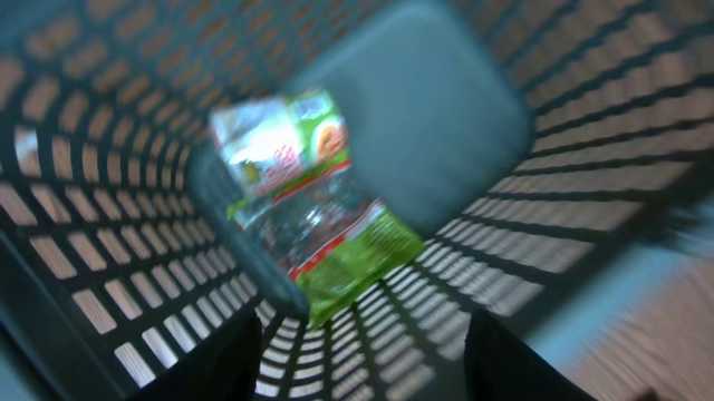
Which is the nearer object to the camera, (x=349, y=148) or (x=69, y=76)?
(x=69, y=76)

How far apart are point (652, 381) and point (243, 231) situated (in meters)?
0.515

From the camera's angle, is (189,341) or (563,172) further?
(563,172)

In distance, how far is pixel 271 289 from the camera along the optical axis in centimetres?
38.8

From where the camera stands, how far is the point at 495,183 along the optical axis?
1.303 ft

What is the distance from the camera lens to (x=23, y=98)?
20.4cm

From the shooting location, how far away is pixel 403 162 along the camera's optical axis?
40.3 cm

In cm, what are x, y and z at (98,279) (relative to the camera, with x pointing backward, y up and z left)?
(-21.6, -4.7, 15.6)

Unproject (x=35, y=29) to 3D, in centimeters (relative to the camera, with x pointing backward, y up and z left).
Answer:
(-19.1, 9.1, 17.2)

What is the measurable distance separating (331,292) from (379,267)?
2.13 inches

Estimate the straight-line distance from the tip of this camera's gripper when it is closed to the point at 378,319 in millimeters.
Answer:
192

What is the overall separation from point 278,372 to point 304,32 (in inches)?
11.64

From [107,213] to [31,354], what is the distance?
0.382ft

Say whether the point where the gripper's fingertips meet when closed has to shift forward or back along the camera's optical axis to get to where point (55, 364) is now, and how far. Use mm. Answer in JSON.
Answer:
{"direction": "forward", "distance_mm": 69}

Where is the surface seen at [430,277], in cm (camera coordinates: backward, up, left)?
(-28.8, -6.1, -5.7)

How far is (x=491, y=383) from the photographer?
67 mm

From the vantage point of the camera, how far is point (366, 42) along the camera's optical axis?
40.6 centimetres

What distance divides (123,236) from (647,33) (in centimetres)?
39.8

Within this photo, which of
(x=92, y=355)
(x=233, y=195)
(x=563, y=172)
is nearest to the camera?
(x=92, y=355)

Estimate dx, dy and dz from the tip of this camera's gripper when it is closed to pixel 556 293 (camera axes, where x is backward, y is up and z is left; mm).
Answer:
(-74, -9, -94)

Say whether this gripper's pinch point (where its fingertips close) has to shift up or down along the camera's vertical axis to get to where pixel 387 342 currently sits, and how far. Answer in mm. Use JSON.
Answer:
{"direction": "down", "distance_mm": 58}

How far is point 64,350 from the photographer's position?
17.2 centimetres

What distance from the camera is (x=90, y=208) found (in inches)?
9.52

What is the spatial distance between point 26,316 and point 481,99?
418 millimetres

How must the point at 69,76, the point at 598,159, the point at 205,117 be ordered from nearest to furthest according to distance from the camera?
the point at 69,76
the point at 598,159
the point at 205,117

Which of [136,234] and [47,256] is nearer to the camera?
[47,256]

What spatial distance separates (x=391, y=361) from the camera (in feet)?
0.691
